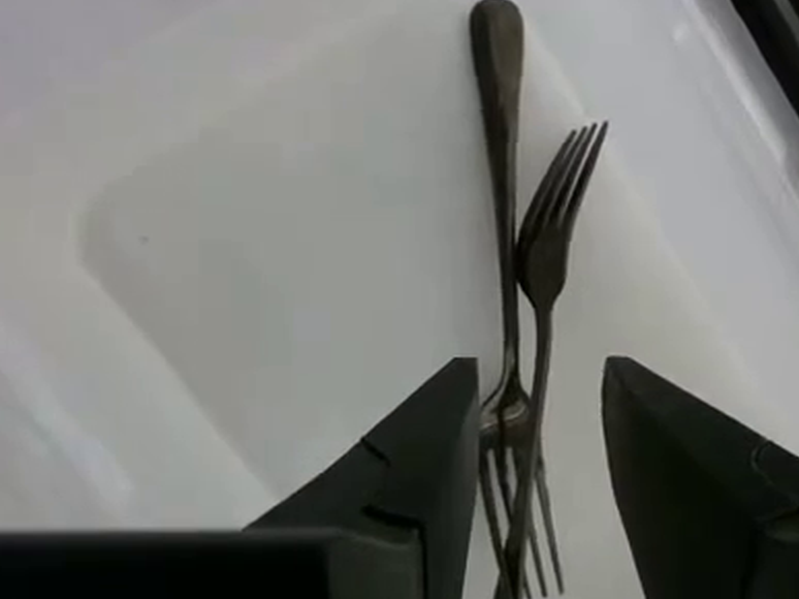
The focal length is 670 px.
remaining stroke from fingertips to the dark fork at [558, 201] ... 14.5cm
